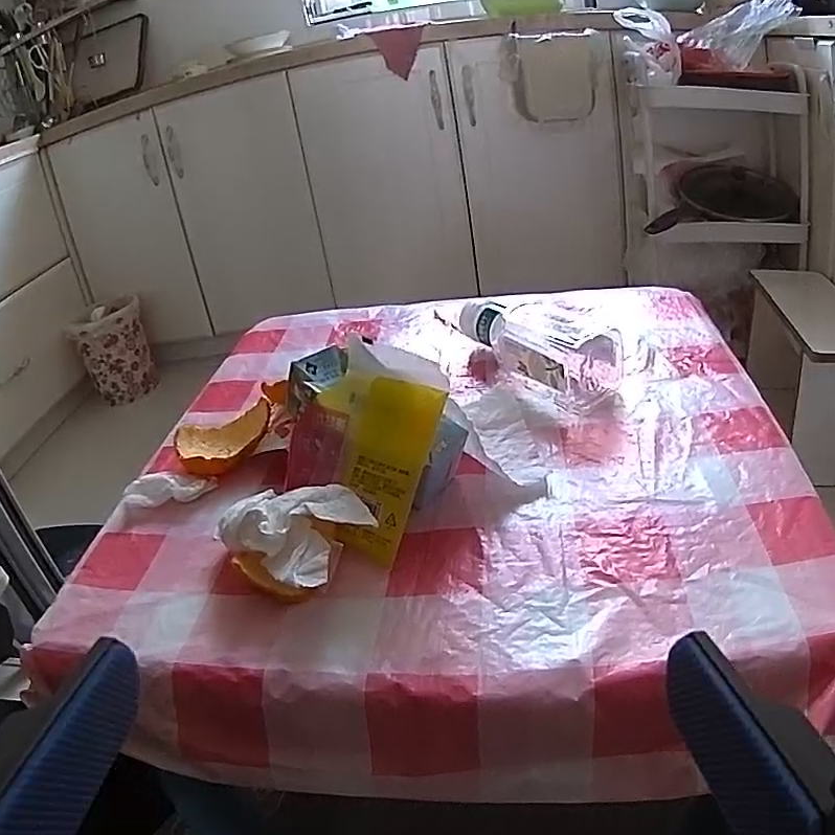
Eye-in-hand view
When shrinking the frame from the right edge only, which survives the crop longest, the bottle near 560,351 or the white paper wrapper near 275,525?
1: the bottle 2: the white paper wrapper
2
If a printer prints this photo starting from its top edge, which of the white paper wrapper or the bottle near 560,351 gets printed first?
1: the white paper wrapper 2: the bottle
2
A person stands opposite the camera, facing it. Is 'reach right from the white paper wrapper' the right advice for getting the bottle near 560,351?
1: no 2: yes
1
